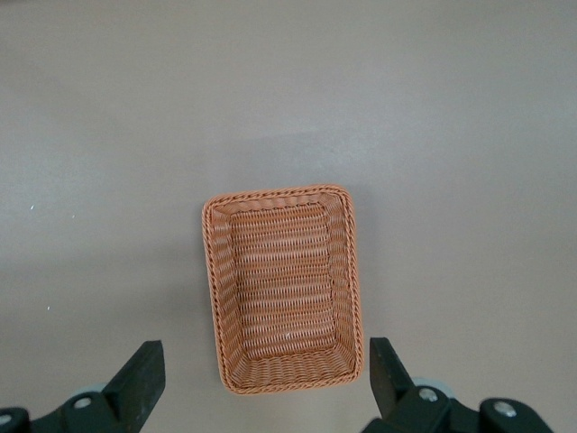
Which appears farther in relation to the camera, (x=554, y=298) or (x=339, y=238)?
(x=554, y=298)

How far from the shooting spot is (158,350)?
0.472 feet

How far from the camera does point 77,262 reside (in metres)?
0.620

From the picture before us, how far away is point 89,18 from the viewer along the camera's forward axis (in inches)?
23.13

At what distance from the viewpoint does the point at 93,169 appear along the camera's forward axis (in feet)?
1.995

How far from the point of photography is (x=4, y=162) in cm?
60.5

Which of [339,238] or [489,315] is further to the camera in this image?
[489,315]

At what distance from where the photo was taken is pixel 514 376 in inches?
25.54

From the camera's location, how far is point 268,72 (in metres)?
0.599

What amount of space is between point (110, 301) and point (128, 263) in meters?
0.078

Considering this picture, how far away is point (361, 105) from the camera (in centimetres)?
60.6

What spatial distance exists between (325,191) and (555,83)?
0.456 m

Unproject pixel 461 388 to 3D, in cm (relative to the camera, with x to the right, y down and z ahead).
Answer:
(32.0, 32.0, 64.8)

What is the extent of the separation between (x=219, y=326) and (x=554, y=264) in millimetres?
612

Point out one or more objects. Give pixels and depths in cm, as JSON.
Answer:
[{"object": "brown basket", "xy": [215, 298], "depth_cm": 57.0}]

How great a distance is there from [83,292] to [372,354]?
636 millimetres

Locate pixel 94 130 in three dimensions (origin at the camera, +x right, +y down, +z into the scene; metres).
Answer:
(-0.342, -0.152, 0.603)
